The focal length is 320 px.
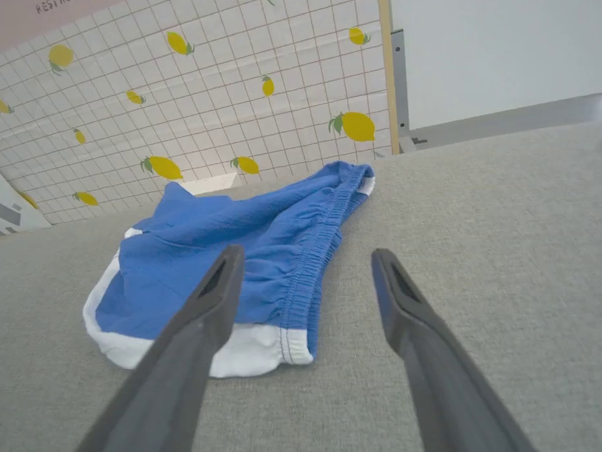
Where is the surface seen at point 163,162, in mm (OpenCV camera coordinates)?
(-418, -191, 976)

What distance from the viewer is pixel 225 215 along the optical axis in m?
0.29

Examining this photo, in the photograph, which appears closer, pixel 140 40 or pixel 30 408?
pixel 30 408

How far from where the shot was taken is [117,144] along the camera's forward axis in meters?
0.94

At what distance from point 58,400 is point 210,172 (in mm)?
815

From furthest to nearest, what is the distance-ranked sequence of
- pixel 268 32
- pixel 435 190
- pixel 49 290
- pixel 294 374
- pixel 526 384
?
pixel 268 32 > pixel 49 290 > pixel 435 190 > pixel 294 374 > pixel 526 384

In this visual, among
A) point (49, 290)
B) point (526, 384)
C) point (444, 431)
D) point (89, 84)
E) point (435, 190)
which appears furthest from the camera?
point (89, 84)

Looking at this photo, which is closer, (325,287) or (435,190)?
(325,287)

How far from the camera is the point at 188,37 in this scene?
750mm

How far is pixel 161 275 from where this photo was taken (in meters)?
0.27

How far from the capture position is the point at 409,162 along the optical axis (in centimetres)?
37.7

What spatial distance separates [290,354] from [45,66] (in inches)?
40.54

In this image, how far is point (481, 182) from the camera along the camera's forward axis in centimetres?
30.5

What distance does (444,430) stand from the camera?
60mm

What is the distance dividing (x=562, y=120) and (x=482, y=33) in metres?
0.34

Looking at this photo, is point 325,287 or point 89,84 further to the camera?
point 89,84

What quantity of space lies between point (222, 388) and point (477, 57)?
1049 millimetres

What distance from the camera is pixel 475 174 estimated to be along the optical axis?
31.9cm

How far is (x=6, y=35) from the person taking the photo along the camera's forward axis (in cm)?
76.4

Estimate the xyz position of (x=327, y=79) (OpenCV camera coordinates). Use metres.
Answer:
(0.064, -0.356, 0.786)

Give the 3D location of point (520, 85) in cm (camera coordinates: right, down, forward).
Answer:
(64.0, -40.7, 93.2)

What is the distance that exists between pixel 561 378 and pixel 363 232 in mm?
162

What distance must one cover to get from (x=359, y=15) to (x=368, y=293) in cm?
69.2
